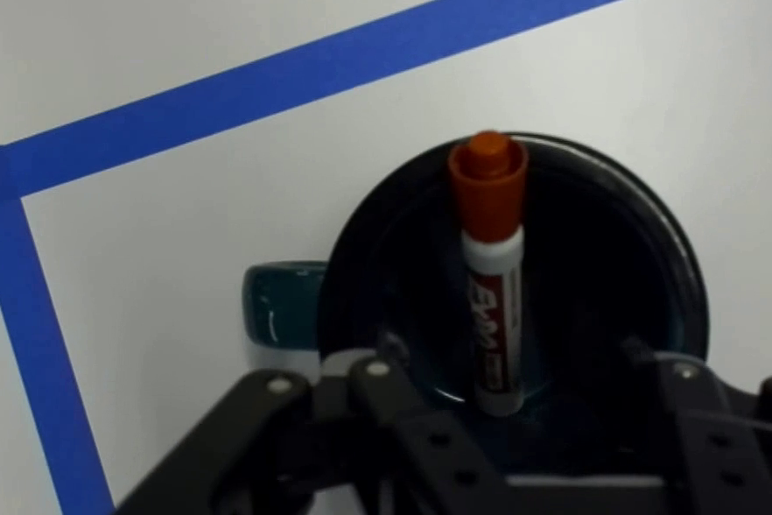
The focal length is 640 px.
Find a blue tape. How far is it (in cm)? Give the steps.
Pixel: (0, 220)
Edges: (22, 379), (71, 365)
Span in pixels = √((71 - 22)² + (379 - 365)²) = 51 px
Physical span ≈ 2.2 cm
Depth = focal length × physical span / span in pixels = 640 × 2.2 / 51 = 27.6 cm
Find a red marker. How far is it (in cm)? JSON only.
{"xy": [490, 158], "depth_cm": 15.0}
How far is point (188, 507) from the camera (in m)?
0.088
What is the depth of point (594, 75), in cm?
25.4
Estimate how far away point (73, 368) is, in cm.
27.3
